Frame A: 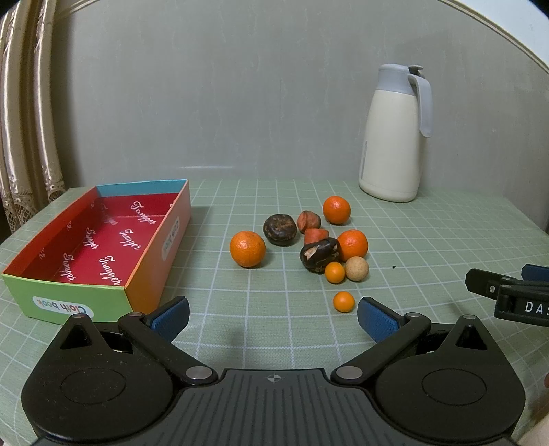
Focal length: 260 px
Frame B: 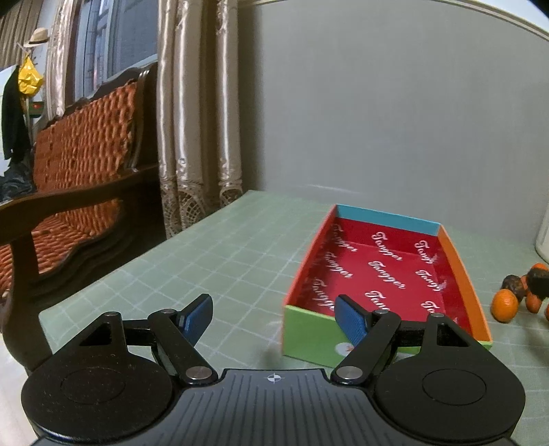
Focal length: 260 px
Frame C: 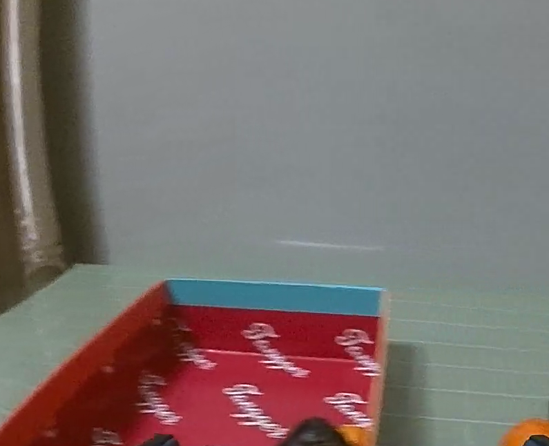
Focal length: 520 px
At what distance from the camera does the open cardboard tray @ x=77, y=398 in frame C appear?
0.263 meters
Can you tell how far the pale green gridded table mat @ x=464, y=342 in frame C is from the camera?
0.375 meters
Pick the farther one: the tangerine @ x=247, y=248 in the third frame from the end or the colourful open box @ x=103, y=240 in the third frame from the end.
the colourful open box
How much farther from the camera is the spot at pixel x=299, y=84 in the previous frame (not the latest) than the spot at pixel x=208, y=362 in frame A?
0.355 meters
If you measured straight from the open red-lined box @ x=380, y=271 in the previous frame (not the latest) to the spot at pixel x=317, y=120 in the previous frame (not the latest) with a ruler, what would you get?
0.396 meters
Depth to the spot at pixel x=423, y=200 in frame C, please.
0.530 meters
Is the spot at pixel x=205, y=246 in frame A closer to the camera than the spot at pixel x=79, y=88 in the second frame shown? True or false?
true
